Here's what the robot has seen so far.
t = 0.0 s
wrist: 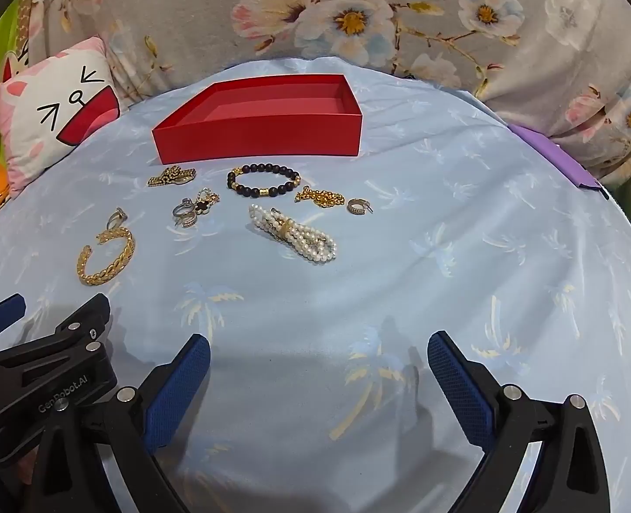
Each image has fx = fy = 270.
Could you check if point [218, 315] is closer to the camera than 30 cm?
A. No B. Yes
B.
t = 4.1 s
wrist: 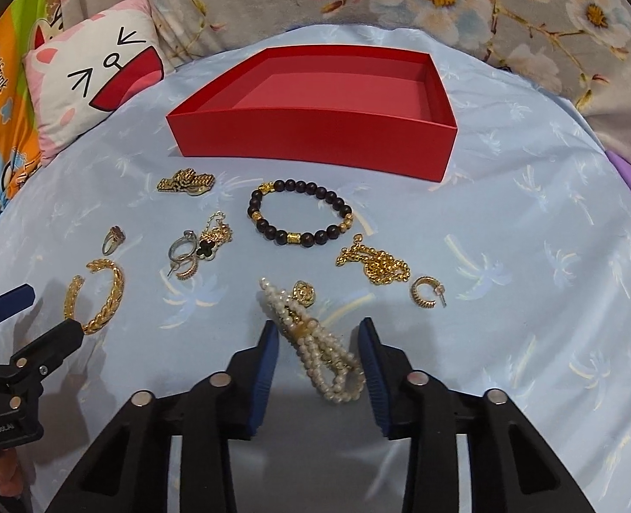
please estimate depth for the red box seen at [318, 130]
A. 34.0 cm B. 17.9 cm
B.
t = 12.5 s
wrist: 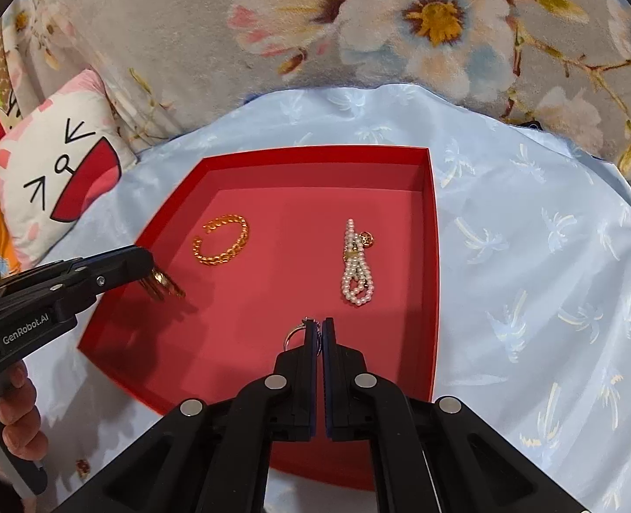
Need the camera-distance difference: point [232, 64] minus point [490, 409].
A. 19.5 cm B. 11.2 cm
A.
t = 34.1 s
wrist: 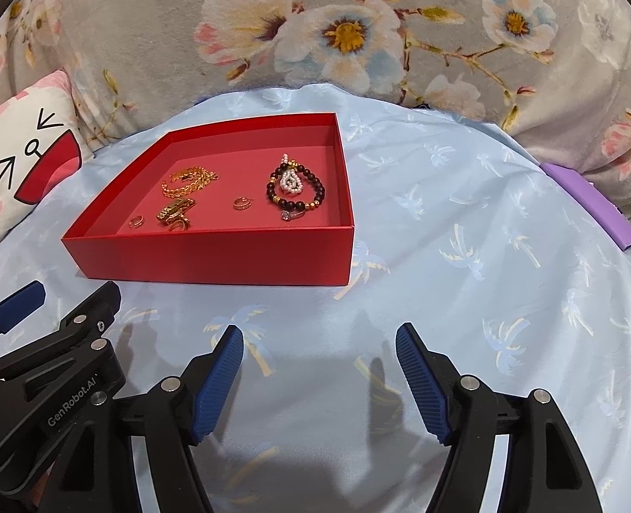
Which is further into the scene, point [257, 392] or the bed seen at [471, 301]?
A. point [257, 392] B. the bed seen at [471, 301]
B.
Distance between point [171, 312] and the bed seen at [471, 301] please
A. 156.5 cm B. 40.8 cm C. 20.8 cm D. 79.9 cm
C.
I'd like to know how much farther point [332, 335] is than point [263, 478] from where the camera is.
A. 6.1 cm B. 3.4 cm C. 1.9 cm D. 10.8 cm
A.
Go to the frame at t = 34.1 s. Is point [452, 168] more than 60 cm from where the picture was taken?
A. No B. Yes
A.
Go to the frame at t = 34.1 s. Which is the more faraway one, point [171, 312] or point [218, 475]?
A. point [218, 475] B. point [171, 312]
B.
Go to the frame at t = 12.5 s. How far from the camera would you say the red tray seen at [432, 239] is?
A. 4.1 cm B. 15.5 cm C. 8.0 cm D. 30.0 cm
B.
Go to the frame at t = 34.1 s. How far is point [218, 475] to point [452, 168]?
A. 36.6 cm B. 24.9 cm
A.
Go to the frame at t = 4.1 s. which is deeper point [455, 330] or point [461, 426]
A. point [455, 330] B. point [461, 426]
A.
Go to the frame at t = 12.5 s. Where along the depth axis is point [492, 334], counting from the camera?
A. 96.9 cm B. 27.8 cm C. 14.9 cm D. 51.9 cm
C.
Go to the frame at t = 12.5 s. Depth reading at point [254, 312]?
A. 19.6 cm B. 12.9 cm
A.
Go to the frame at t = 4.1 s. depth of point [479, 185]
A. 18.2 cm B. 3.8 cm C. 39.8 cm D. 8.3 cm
A.
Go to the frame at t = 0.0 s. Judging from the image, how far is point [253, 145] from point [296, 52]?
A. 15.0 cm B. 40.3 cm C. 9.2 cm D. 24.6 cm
B.
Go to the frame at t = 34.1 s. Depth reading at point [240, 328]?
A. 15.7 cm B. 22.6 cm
A.
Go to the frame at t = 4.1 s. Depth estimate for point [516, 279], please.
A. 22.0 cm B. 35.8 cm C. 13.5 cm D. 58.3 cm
C.
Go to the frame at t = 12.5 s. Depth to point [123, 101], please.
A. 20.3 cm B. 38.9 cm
B.
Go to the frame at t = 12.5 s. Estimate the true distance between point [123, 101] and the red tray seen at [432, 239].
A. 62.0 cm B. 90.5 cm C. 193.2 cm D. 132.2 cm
A.
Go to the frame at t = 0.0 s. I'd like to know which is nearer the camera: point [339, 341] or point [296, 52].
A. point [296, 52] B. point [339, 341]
B.
